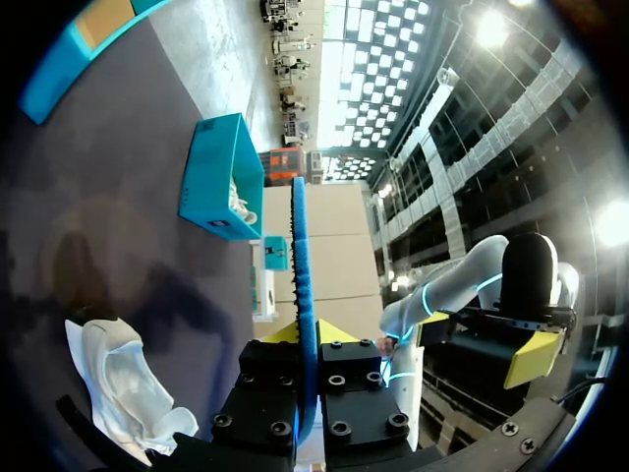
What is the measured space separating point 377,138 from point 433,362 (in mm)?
8684

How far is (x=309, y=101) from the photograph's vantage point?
6284mm

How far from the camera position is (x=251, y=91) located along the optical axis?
344.2cm

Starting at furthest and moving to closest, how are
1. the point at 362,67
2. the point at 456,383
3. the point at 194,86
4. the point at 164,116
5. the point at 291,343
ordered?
the point at 362,67 > the point at 456,383 > the point at 194,86 > the point at 164,116 > the point at 291,343

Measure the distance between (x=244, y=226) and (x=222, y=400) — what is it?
22.98 inches

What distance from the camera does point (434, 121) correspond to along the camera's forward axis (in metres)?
4.882

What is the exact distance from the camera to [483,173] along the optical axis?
3.666 meters

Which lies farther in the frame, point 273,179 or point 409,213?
point 409,213

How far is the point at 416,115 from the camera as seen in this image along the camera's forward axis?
5843mm

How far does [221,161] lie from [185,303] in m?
0.360

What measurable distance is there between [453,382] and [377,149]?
9.088 meters

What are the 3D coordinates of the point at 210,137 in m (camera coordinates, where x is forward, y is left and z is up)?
(0.462, 0.274, 0.280)

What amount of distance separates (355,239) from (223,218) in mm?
2176

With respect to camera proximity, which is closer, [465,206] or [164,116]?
[164,116]

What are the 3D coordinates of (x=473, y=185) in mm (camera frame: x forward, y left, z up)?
(4183, -4290, 1485)

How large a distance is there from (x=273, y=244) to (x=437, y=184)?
5.580m

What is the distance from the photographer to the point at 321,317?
2.169m

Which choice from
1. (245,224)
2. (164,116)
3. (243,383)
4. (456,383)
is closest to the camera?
(243,383)

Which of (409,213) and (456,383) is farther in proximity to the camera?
(409,213)

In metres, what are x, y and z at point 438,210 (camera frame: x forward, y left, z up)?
(5.530, -3.898, 0.928)

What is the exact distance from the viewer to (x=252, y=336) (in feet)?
3.160

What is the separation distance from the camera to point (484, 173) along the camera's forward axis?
365.8cm

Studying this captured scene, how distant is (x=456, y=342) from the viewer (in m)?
4.090
